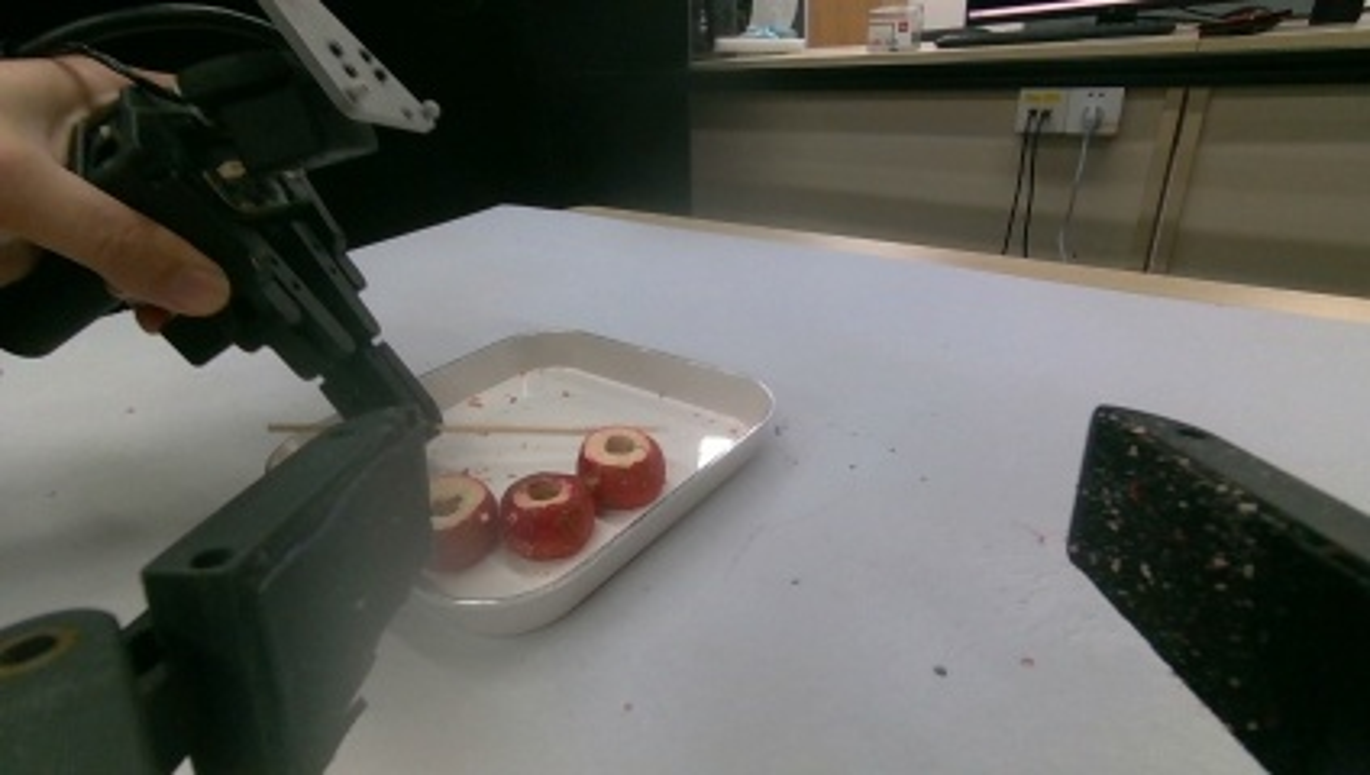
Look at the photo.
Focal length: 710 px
object width the round red fruit at <544, 505> (centimeters): 2.7
greater camera distance (the round red fruit at <544, 505>, the tray at <557, 379>): tray
the round red fruit at <544, 505> to the tray at <557, 379> dist (centimeters): 12.9
